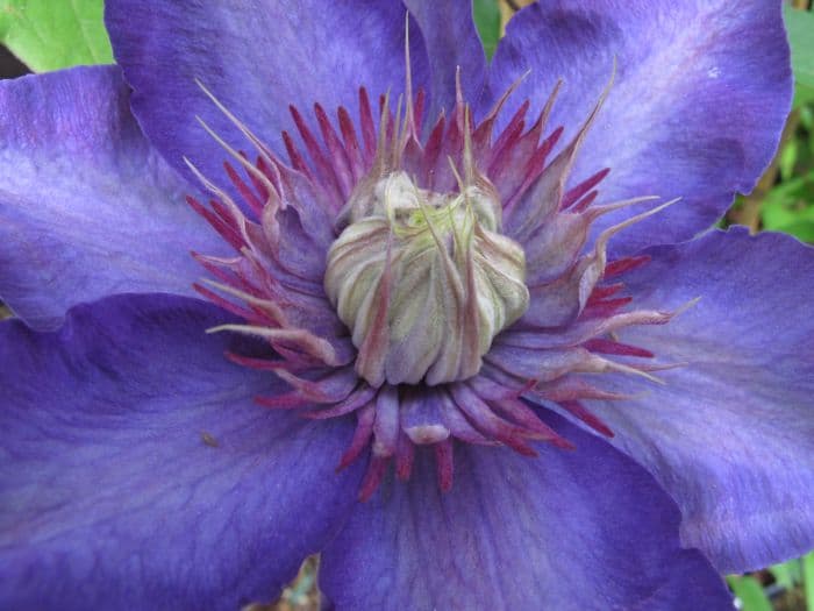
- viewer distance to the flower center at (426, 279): 0.16 m
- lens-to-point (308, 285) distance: 0.17 m
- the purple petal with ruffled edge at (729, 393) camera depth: 0.18 m
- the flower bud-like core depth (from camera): 0.16 m
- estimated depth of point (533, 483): 0.17 m
